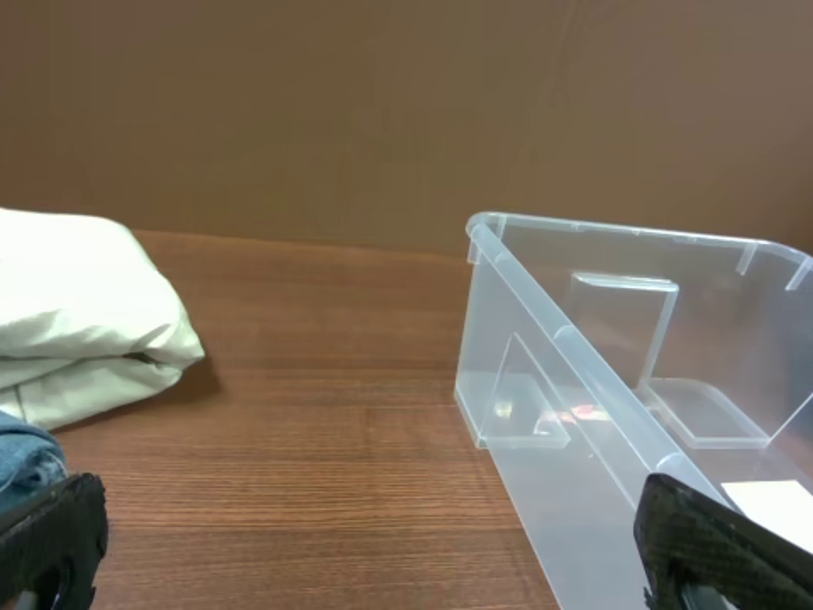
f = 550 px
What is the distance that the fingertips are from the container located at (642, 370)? Looks like 16.5 in.
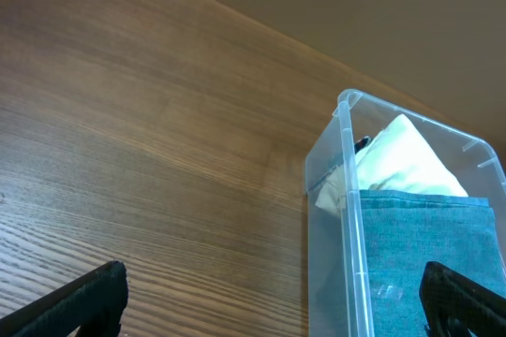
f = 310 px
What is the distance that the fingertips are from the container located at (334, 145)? Looks like 11.1 in.
